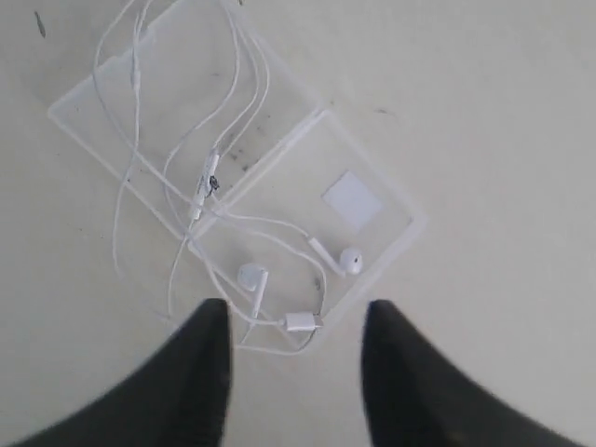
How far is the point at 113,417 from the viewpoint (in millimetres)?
67

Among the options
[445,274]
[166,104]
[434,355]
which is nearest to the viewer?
[434,355]

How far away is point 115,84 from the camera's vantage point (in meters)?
0.251

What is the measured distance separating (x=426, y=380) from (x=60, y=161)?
8.99 inches

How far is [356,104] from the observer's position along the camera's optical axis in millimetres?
282

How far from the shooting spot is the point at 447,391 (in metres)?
0.076

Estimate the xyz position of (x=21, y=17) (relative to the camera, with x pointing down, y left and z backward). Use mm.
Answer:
(-99, 144, -242)

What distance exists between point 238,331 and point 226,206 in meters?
0.073

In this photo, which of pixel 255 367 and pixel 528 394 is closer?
pixel 255 367

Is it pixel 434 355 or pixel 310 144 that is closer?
pixel 434 355

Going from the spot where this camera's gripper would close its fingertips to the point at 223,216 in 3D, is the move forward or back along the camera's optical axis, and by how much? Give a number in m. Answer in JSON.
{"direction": "forward", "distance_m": 0.143}

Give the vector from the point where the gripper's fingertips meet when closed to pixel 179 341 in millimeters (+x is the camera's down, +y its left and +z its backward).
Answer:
(-5, 23, 28)

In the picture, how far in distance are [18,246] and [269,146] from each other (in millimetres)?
144

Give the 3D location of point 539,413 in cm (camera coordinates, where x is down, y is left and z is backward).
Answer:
(13.7, -16.1, -30.6)

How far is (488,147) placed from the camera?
0.301 m

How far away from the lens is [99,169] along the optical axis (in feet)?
0.820

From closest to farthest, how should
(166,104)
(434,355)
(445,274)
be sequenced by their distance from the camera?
(434,355) → (166,104) → (445,274)

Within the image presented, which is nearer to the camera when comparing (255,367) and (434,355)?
(434,355)

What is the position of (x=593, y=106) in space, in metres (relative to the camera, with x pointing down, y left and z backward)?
(-0.068, -0.204, -0.319)

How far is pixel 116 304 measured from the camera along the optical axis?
0.826 feet

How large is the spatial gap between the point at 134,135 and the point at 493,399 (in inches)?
8.92

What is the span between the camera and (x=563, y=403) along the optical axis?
310 millimetres

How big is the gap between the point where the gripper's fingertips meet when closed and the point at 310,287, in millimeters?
155

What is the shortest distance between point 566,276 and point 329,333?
168 mm

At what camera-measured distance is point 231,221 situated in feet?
0.868

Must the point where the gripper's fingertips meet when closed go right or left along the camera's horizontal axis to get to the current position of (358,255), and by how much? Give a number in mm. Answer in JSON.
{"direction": "right", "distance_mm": 37}

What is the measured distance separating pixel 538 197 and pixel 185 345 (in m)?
0.286
